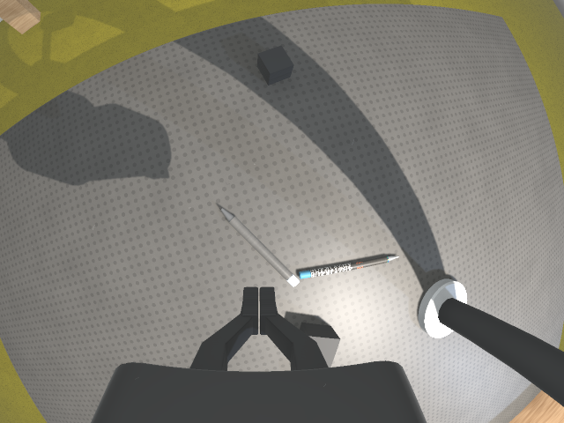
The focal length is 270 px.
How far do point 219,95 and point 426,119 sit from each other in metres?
0.30

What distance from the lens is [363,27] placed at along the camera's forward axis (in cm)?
33.9

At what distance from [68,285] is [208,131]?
0.29 metres

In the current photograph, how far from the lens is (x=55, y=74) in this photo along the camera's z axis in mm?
809

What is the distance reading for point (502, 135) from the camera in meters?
0.38

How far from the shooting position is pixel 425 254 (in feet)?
1.14

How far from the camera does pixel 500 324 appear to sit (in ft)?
0.72

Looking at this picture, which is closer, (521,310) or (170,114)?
(170,114)

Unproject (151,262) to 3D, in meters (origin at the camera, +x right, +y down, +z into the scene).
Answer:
(-0.161, 0.064, 0.302)

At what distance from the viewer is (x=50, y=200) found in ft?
0.92

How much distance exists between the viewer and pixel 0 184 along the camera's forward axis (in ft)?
0.87

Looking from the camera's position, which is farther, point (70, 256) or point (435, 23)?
point (435, 23)

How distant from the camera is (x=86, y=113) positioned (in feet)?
0.95

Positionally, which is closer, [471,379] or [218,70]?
[218,70]

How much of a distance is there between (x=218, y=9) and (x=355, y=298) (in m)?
1.19

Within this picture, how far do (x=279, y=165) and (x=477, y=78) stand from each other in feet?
1.37

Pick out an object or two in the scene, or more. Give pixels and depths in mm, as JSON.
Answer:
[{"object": "cube", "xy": [323, 339], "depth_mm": 288}, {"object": "pen", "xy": [261, 248], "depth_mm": 308}]

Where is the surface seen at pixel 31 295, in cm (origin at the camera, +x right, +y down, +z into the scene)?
(-38.6, 13.6, 27.4)
